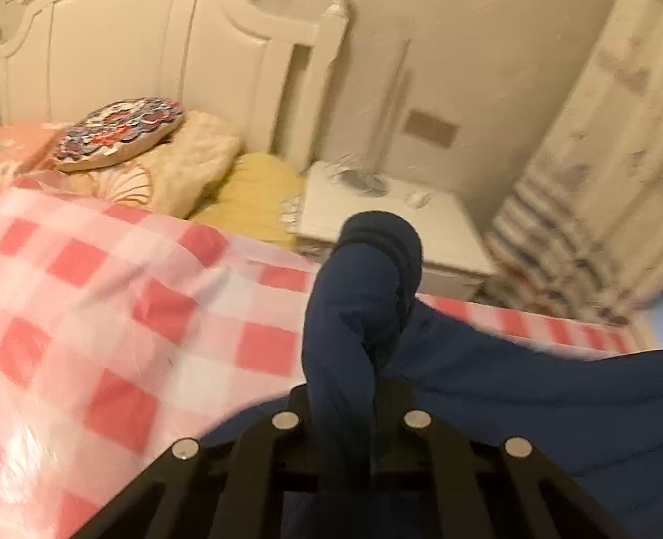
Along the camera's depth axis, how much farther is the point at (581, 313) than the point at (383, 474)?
0.582 meters.
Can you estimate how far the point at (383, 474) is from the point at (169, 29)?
1.142 meters.
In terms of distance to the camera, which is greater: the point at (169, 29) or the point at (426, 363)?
The point at (169, 29).
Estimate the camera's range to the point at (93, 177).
0.616 meters.
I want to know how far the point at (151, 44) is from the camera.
0.732 meters.
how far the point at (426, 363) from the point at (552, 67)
1.176 meters.
